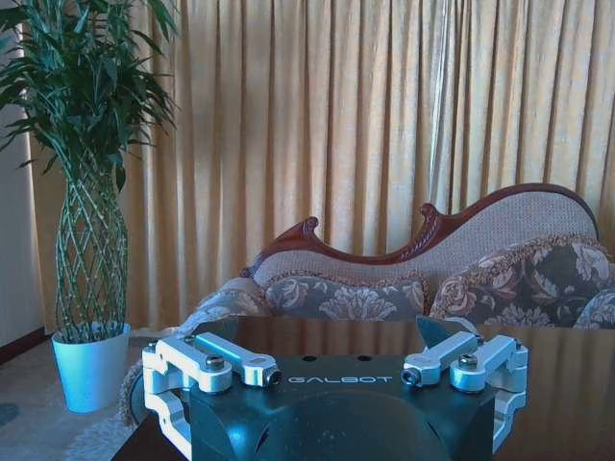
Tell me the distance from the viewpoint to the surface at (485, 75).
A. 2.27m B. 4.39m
A. 2.27m
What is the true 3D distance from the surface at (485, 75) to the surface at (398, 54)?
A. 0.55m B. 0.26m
A. 0.55m
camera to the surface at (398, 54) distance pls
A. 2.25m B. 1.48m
A. 2.25m
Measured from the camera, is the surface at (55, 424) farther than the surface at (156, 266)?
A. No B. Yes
A. No
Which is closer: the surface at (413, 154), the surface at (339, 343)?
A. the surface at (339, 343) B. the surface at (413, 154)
A. the surface at (339, 343)
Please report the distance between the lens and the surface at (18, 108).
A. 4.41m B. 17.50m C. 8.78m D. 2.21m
D. 2.21m
